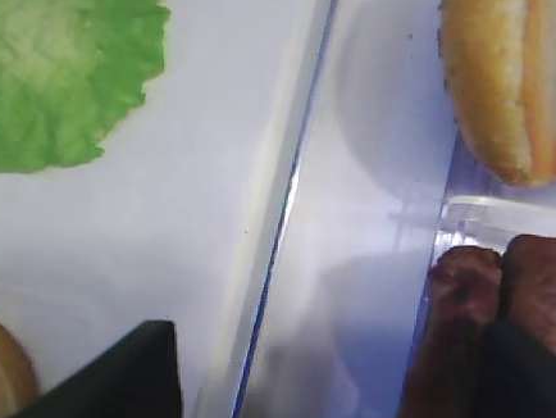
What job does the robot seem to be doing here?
It looks like it's putting together a sandwich or burger from separate ingredients.

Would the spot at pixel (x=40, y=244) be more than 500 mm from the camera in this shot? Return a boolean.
false

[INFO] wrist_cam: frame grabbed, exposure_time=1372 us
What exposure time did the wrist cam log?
1372 us

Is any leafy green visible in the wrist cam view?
Yes, there's a frilly green leaf at the top left.

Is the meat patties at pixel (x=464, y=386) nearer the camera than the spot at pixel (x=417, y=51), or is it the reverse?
the meat patties at pixel (x=464, y=386)

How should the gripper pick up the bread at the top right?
Grip it lightly by its sides so the soft bread doesn't get crushed.

